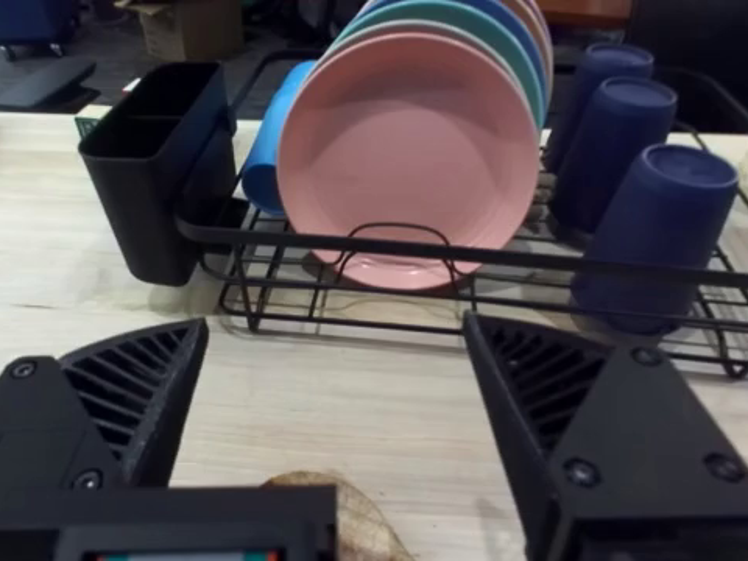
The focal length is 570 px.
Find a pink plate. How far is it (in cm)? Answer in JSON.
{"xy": [409, 148], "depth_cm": 39.5}
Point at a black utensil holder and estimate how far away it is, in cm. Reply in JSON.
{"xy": [153, 164], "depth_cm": 31.7}
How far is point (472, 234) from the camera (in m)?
0.408
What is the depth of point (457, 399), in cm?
35.2
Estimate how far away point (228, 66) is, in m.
3.195
